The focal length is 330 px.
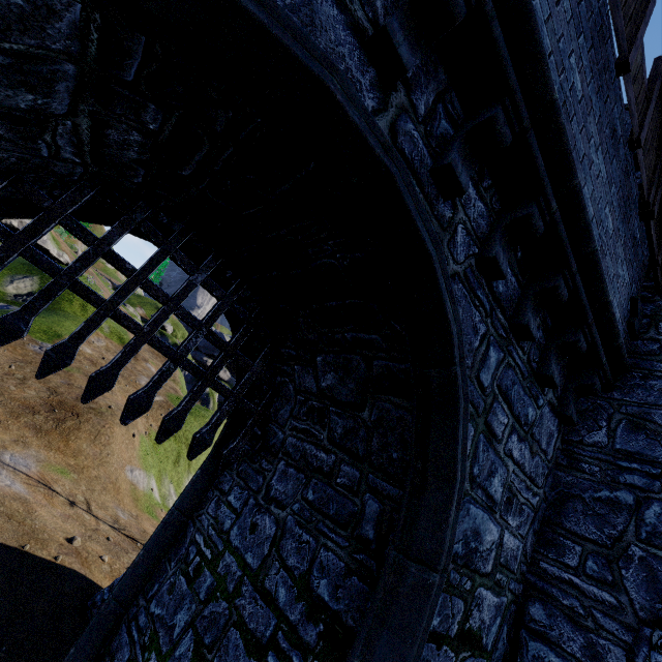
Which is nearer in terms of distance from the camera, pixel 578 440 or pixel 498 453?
pixel 498 453

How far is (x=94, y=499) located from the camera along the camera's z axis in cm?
1313

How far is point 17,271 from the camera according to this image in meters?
29.8

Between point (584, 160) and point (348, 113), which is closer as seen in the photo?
point (348, 113)

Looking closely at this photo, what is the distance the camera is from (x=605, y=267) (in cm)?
436

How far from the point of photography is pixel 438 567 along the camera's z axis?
2.65 m

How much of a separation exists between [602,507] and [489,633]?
2.14m

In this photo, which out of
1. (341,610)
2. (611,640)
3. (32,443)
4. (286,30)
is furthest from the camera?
(32,443)

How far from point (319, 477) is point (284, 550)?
0.87m

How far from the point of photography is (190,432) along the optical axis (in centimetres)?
2655

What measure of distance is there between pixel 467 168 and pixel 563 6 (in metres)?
2.00

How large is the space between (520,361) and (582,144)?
250 centimetres

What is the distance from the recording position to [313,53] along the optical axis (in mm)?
1759

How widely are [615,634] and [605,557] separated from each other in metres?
0.73

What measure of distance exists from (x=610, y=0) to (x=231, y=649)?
25.5 feet

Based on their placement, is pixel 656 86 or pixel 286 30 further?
pixel 656 86

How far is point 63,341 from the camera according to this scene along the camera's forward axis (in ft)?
11.9

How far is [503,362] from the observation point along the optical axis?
372cm

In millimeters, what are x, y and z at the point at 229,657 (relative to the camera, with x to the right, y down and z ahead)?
(-1052, 3370, 3418)

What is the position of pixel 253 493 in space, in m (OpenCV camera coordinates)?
(-1.11, 2.35, 4.77)

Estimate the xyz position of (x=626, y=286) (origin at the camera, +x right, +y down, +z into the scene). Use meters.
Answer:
(4.54, -0.69, 5.09)

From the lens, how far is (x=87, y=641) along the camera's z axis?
464 centimetres

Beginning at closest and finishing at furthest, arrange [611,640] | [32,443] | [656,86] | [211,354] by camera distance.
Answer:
[611,640], [656,86], [32,443], [211,354]
